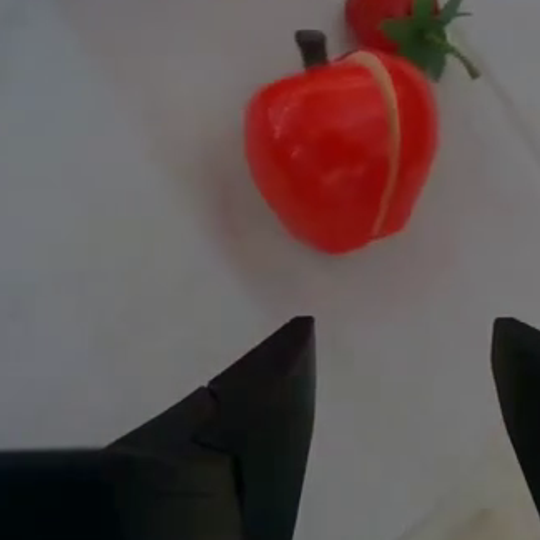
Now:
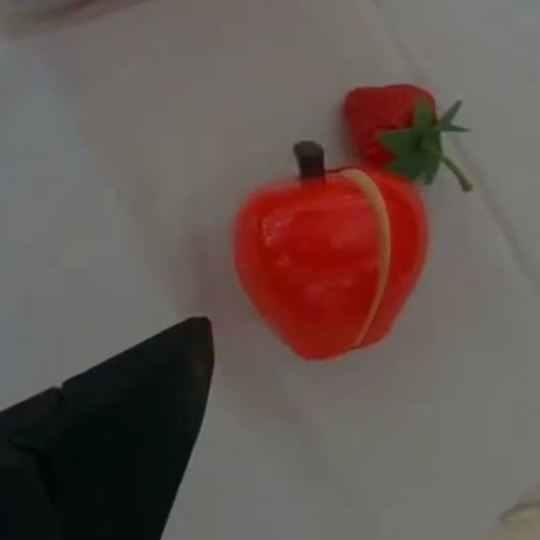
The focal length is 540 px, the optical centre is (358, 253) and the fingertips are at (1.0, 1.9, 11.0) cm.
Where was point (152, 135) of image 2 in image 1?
[154, 51]
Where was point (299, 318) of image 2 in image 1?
[316, 211]
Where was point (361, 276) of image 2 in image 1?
[373, 162]
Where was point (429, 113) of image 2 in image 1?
[430, 2]
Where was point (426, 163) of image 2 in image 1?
[432, 57]
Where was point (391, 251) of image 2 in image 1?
[400, 133]
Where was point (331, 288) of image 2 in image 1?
[344, 176]
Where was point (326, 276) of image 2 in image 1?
[338, 164]
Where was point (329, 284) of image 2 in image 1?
[342, 173]
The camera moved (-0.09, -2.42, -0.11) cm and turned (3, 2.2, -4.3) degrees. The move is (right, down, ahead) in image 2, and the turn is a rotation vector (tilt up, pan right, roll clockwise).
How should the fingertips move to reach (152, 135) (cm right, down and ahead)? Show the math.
In image 1: (154, 51)
Lens distortion: small
With the camera's turn undone = (154, 51) rotated by (-3, -2.2, 4.3) degrees = (149, 65)
Disparity in y = 65 - 135 = -70 px
Pixels from centre = 65 - 253 = -188 px
Depth = (focal length * move down - pixels from centre * move ahead) / disparity = (540 * (-2.42) - (-188) * (-0.11)) / (-70) = (-1306.8 - 20.68) / (-70) = -1327.48 / (-70) = 19.0 cm
Right of the camera = (x - centre x) * depth / focal length = (152 - 358) * 19.0 / 540 = -7.2 cm
Down from the camera = (y - centre y) * depth / focal length = (135 - 253) * 19.0 / 540 = -4.2 cm
From the fingertips = (right, down, depth) - fingertips = (-7.2, -4.2, 19.0) - (1.0, 1.9, 11.0) = (-8.2, -6.1, 8.0) cm
Between the fingers? no
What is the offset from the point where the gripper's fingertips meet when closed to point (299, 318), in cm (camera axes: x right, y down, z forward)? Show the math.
In image 1: (316, 211)
Lens distortion: small
With the camera's turn undone = (316, 211) rotated by (-3, -2.2, 4.3) degrees = (297, 235)
Disparity in y = 235 - 318 = -83 px
Pixels from centre = 235 - 253 = -18 px
Depth = (focal length * move down - pixels from centre * move ahead) / disparity = (540 * (-2.42) - (-18) * (-0.11)) / (-83) = (-1306.8 - 1.98) / (-83) = -1308.78 / (-83) = 15.8 cm
Right of the camera = (x - centre x) * depth / focal length = (299 - 358) * 15.8 / 540 = -1.7 cm
Down from the camera = (y - centre y) * depth / focal length = (318 - 253) * 15.8 / 540 = 1.9 cm
From the fingertips = (right, down, depth) - fingertips = (-1.7, 1.9, 15.8) - (1.0, 1.9, 11.0) = (-2.7, 0.0, 4.8) cm
Between the fingers? no
